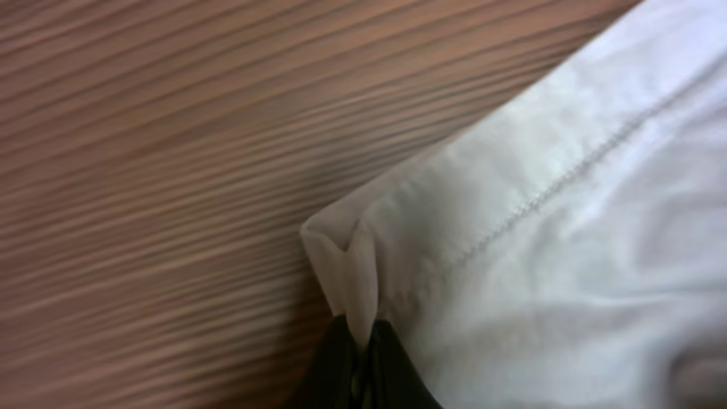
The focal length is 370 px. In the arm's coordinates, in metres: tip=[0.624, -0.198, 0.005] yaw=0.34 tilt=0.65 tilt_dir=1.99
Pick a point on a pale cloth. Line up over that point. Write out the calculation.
Pale cloth: at (531, 245)
Spot straight below the gripper: (363, 332)
Gap right in the picture ≈ 0.046 m
Gap up in the picture ≈ 0.024 m
Picture right, in the arm's axes = (cos(yaw), sin(yaw)) = (cos(0.34), sin(0.34)) = (0.943, 0.333)
Picture up, in the arm's axes = (-sin(yaw), cos(yaw)) = (-0.333, 0.943)
Move = gap right · picture right + gap up · picture up = 0.046 · (0.943, 0.333) + 0.024 · (-0.333, 0.943) = (0.035, 0.038) m
Target = tip + move = (0.624, -0.198) + (0.035, 0.038) = (0.659, -0.160) m
Length of the move = √(0.035² + 0.038²) = 0.052 m
Lined up to begin with (within 0.02 m)? 0.052 ≥ 0.02, so no
